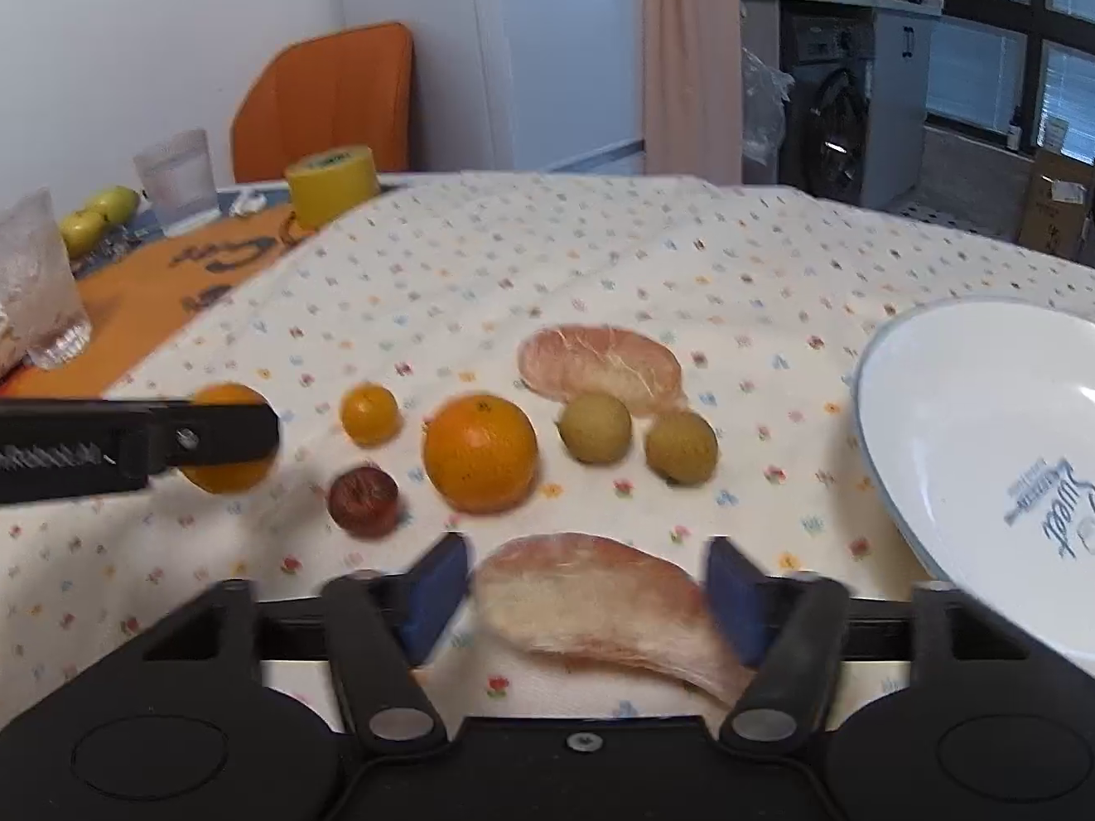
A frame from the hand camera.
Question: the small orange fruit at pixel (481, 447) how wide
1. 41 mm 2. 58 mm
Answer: 1.

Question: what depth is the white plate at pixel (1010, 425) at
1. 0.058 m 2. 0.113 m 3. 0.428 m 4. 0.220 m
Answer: 4.

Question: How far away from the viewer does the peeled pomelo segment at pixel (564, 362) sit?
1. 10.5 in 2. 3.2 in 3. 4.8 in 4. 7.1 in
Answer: 1.

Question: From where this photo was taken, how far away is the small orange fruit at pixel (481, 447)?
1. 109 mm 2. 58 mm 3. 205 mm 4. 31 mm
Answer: 3.

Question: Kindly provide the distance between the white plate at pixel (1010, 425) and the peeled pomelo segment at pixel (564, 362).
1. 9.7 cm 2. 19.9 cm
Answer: 2.

